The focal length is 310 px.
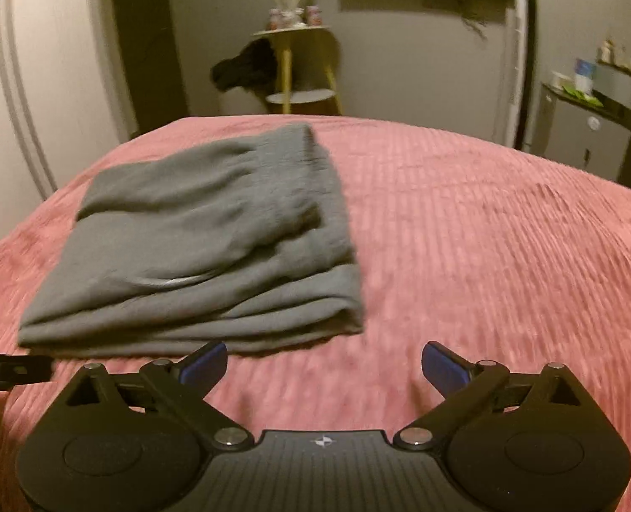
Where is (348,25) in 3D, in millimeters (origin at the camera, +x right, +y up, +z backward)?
(186, 1426, -1535)

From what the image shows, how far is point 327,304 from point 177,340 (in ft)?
0.370

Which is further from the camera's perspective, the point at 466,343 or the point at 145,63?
the point at 145,63

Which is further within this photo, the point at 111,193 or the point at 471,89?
the point at 471,89

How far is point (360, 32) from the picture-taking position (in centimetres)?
154.2

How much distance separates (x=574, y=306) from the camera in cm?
18.9

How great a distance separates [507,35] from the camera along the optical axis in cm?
115.4

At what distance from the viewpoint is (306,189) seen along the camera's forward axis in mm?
209

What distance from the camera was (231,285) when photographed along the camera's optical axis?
0.682 ft

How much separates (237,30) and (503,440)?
8.247 ft

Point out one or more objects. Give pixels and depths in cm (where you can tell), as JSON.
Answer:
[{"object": "low cabinet", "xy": [589, 133]}, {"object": "wooden stool", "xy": [302, 70], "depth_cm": 177.8}]

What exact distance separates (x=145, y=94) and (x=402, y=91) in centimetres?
232.1

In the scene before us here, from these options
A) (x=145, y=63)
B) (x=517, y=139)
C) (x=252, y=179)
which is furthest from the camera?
(x=145, y=63)

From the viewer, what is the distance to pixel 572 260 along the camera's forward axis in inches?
8.93

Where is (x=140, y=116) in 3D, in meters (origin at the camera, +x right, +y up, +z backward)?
(-1.727, 1.403, -2.534)

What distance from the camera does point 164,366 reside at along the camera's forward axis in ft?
0.293

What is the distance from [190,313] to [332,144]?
0.337 metres

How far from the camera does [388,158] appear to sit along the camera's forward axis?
1.297ft
